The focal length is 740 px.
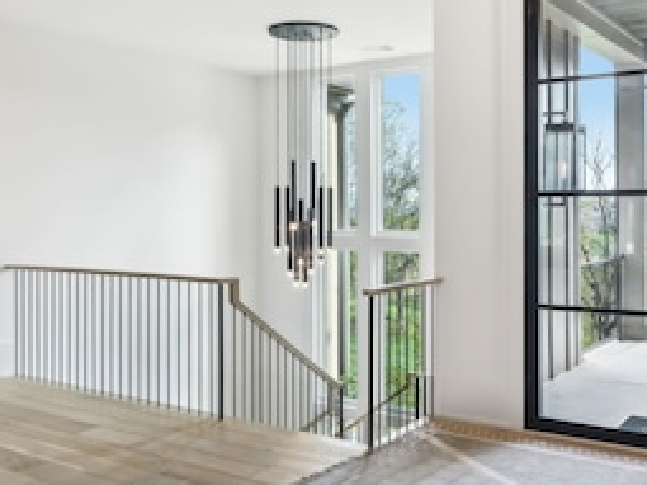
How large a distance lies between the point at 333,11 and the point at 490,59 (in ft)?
5.56

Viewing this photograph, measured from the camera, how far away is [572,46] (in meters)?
4.22

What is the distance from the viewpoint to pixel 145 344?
21.4 ft

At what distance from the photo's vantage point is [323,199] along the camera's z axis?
254 inches

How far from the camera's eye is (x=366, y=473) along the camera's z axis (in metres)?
3.86

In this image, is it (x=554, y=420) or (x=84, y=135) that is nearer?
(x=554, y=420)

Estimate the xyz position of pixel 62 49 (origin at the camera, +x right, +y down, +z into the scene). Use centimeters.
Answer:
(-226, -172, 670)

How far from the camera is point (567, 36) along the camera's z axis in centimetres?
424

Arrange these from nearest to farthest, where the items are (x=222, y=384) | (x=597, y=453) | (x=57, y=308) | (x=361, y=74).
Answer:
(x=597, y=453) < (x=222, y=384) < (x=57, y=308) < (x=361, y=74)

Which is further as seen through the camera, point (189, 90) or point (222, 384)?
point (189, 90)

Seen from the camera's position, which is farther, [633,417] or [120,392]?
[120,392]

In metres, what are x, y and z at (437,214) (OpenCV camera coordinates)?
(0.75, -0.19, 4.72)

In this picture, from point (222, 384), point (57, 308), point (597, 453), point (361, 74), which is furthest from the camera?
point (361, 74)

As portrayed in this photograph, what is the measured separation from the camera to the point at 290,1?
5383 millimetres

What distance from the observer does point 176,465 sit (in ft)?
13.5

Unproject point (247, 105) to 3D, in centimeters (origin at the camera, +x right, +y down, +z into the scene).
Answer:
(-84, -161, 863)

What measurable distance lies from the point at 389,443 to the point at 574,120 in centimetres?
216

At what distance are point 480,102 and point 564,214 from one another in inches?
33.9

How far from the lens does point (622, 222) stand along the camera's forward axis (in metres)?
4.05

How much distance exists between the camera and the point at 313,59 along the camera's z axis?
7577 mm

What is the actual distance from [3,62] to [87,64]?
79cm

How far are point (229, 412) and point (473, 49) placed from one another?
4170mm

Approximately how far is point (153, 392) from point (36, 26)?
3.35 meters
